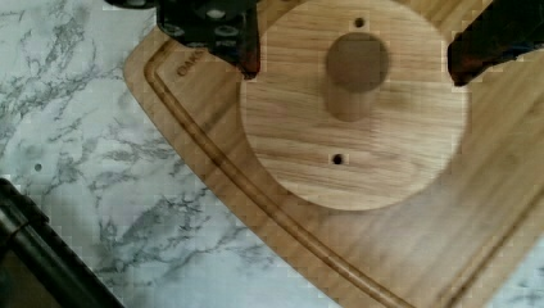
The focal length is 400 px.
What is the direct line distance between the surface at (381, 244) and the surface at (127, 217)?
19 cm

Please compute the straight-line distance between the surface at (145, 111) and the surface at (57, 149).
9 cm

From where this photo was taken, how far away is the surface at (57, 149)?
32 cm

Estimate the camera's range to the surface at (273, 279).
28 cm

